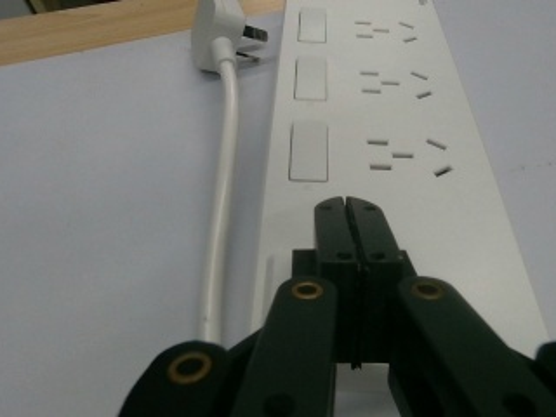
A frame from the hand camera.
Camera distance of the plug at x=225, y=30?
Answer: Depth: 7.5in.
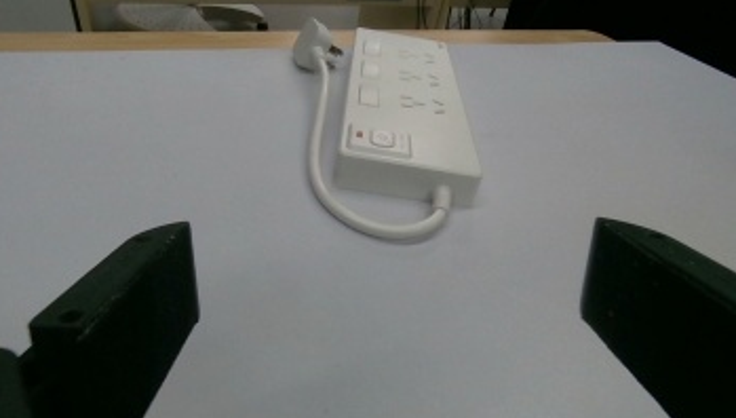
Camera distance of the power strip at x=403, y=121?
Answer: Depth: 11.9in.
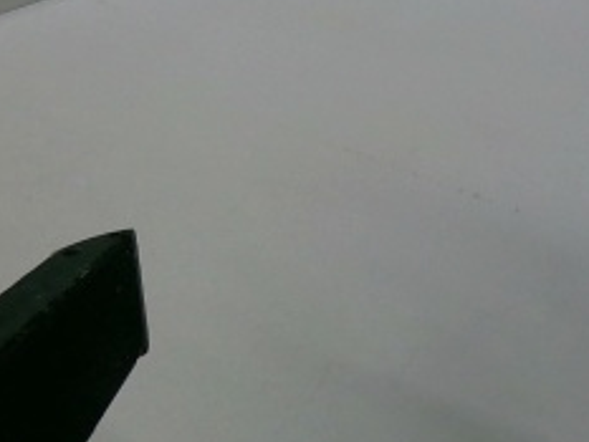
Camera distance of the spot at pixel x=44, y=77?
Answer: Depth: 10.8in.
